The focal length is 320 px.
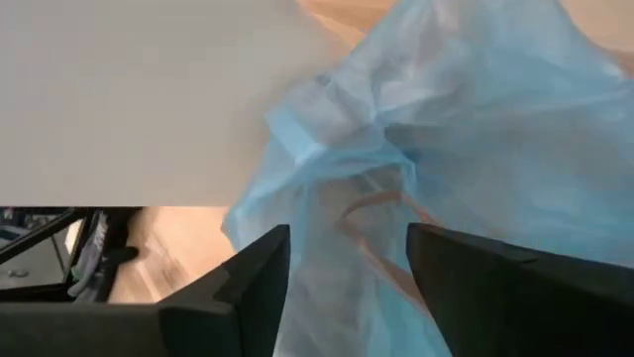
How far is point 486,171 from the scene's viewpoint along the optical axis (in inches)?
8.52

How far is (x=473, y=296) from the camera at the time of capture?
0.068 metres

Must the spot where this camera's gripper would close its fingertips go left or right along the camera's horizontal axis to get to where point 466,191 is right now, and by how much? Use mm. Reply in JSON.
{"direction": "right", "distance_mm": 92}

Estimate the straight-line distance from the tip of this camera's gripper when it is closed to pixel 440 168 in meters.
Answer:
0.145

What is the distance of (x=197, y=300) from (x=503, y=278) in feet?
0.194

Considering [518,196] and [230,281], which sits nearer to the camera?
[230,281]

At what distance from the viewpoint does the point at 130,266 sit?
570 millimetres

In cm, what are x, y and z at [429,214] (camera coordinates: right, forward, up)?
(8.1, 23.5, -2.5)

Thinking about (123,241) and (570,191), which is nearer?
(570,191)

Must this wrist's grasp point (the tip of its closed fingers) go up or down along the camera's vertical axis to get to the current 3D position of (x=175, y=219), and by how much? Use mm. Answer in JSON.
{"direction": "down", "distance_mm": 42}

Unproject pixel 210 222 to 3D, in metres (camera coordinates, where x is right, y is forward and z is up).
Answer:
(-0.149, 0.442, -0.058)

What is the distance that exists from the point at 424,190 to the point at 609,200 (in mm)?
105

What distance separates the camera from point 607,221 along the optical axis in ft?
0.598

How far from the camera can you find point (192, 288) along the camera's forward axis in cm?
6.6

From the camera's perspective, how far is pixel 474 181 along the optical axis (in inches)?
8.69

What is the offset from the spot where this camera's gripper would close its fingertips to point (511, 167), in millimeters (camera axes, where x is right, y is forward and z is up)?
(116, 100, 27)

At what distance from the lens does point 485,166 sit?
217 millimetres

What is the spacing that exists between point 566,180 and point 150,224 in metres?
0.568

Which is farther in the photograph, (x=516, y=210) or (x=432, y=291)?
(x=516, y=210)

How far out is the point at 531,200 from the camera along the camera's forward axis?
0.662 ft

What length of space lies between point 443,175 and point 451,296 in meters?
0.169

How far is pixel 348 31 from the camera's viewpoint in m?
0.341

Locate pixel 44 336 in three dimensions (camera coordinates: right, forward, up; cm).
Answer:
(-3.2, 3.7, -1.8)

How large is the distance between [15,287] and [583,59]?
90.4 cm

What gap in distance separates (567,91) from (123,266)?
678mm

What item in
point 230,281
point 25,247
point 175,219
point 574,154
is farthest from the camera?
point 25,247

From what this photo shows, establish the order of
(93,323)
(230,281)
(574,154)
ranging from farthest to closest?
(574,154), (230,281), (93,323)
